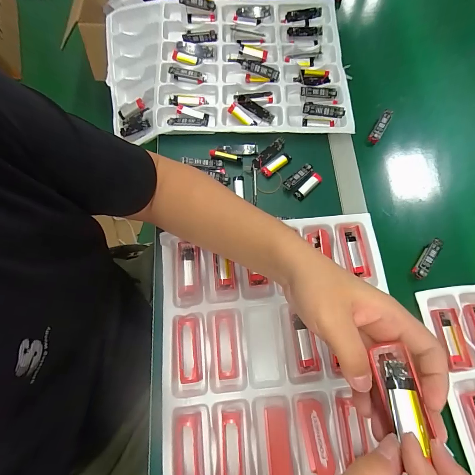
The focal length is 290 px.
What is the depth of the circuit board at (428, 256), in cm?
44.2
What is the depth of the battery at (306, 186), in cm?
47.1
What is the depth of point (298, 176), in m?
0.464
